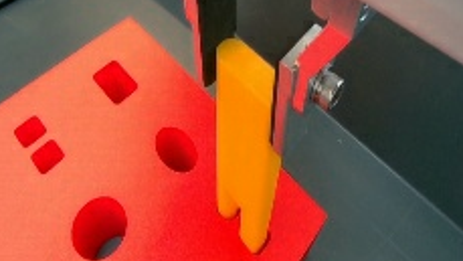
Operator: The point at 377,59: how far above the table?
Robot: 62 mm
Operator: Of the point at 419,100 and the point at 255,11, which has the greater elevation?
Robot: The point at 419,100
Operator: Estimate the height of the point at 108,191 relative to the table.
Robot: 48 mm
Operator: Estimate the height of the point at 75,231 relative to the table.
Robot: 44 mm
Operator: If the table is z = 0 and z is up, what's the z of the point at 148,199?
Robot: 50 mm
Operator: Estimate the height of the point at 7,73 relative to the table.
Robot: 0 mm
